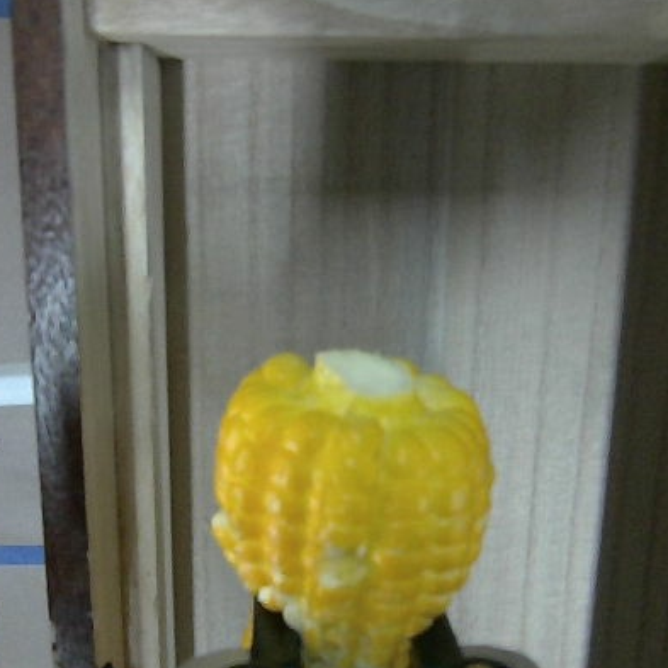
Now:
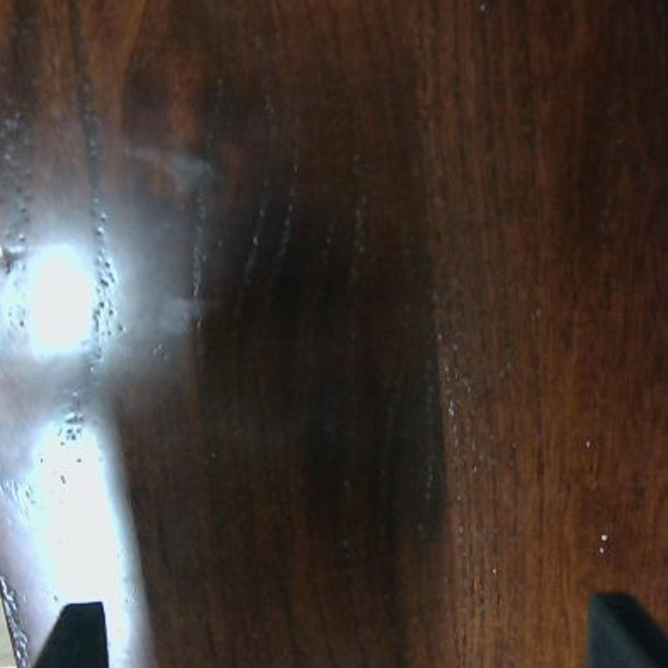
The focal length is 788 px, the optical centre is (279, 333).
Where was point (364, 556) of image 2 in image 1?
out of view
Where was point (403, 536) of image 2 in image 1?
out of view
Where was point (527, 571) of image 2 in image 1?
out of view
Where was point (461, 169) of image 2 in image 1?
out of view
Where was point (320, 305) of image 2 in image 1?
out of view
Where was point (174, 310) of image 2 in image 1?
out of view
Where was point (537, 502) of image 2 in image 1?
out of view
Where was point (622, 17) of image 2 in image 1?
out of view
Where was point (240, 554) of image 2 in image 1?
out of view
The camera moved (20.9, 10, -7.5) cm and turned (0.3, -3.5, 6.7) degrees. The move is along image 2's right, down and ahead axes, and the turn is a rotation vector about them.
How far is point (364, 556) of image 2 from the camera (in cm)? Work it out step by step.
Match in image 1: out of view, so can't triangulate
Depth by eye ≈ 25.5 cm
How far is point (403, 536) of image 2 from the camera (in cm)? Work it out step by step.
Match in image 1: out of view, so can't triangulate
Depth by eye ≈ 25.4 cm
